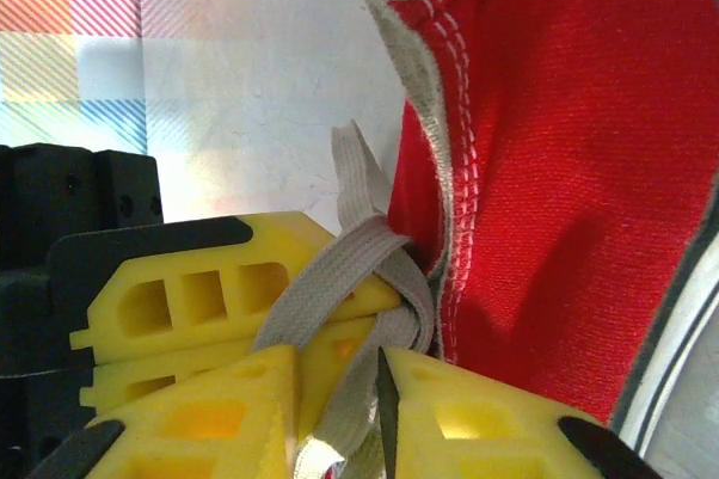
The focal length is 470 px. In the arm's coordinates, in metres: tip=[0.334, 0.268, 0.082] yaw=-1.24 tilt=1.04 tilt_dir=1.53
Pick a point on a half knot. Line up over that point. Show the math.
Half knot: at (403, 309)
Going straight down, the gripper lands at: (338, 370)
Error right in the image ≈ -0.001 m
Error up in the image ≈ 0.009 m
Image right, in the arm's axes = (cos(yaw), sin(yaw)) = (cos(-1.24), sin(-1.24)) = (0.325, -0.946)
Image up, in the arm's axes = (-sin(yaw), cos(yaw)) = (0.946, 0.325)
Move = error right × image right + error up × image up = -0.001 × (0.325, -0.946) + 0.009 × (0.946, 0.325) = (0.008, 0.004) m
Goal = tip + move = (0.334, 0.268) + (0.008, 0.004) = (0.342, 0.272) m
Length of the move = √(0.008² + 0.004²) = 0.009 m
Lined up already (within 0.02 m)? 0.009 < 0.02, so yes
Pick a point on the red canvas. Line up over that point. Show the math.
Red canvas: at (552, 169)
Going straight down, the gripper lands at: (338, 370)
Error right in the image ≈ 0.029 m
Error up in the image ≈ 0.041 m
Image right, in the arm's axes = (cos(yaw), sin(yaw)) = (cos(-1.24), sin(-1.24)) = (0.325, -0.946)
Image up, in the arm's axes = (-sin(yaw), cos(yaw)) = (0.946, 0.325)
Move = error right × image right + error up × image up = 0.029 × (0.325, -0.946) + 0.041 × (0.946, 0.325) = (0.048, -0.014) m
Goal = tip + move = (0.334, 0.268) + (0.048, -0.014) = (0.382, 0.254) m
Length of the move = √(0.048² + (-0.014)²) = 0.050 m
Lined up already (within 0.02 m)? 0.050 ≥ 0.02, so no
